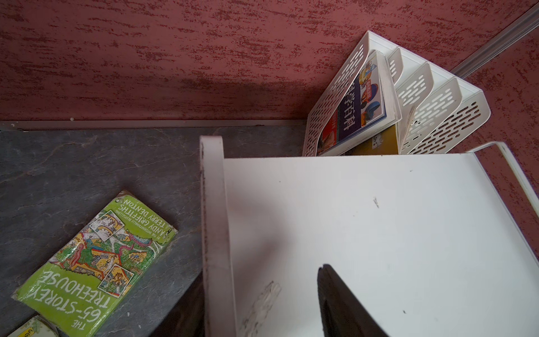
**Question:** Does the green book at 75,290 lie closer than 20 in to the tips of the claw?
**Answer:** Yes.

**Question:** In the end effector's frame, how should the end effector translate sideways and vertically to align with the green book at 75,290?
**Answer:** 12.4 in left; 8.7 in down.

